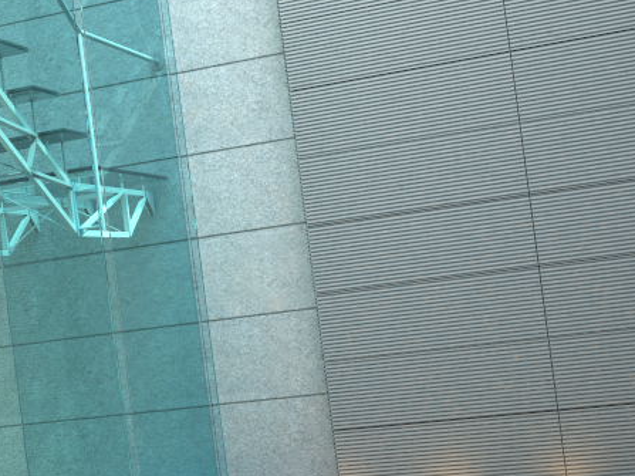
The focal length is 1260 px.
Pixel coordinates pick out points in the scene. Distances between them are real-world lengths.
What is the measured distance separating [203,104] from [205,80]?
12 centimetres

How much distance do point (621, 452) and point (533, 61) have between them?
5.57ft

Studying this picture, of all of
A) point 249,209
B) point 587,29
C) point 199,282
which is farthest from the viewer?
point 249,209

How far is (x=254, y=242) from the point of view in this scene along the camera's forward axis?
5984 millimetres

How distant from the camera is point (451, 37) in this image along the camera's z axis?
5591 mm

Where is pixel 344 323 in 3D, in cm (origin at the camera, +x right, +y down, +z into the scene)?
(12, 38, 568)

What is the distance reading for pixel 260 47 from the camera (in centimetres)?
599

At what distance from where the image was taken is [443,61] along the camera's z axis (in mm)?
5585

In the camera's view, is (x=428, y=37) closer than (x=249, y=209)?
Yes

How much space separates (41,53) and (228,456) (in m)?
2.51

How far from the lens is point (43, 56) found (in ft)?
13.8

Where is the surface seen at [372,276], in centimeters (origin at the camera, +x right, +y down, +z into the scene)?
(24, 17, 566)

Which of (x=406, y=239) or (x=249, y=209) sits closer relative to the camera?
(x=406, y=239)

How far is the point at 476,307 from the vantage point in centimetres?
554

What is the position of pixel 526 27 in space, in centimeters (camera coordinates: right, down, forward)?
(89, -90, 551)

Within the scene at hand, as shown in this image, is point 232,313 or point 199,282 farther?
point 232,313

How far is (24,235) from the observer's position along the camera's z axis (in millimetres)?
4205

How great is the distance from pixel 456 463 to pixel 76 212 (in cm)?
226

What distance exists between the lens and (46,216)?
419 cm

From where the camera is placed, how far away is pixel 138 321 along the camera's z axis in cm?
511

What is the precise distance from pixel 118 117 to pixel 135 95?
0.37 ft

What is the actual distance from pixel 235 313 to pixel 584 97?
6.16ft

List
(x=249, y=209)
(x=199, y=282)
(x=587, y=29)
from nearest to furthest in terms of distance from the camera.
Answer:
1. (x=199, y=282)
2. (x=587, y=29)
3. (x=249, y=209)
